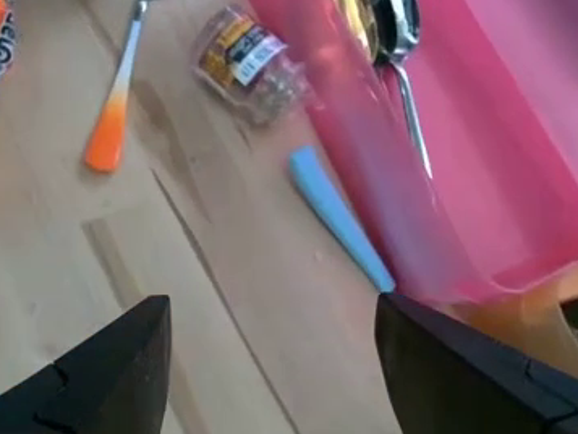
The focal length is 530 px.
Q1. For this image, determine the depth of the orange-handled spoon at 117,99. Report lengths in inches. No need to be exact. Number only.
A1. 11

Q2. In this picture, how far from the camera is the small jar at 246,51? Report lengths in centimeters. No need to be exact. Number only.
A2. 26

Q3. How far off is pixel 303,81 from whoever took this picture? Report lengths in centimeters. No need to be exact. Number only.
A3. 27

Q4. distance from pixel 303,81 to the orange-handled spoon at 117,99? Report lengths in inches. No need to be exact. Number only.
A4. 4

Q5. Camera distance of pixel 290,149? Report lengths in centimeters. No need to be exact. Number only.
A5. 30

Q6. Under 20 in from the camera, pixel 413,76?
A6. yes

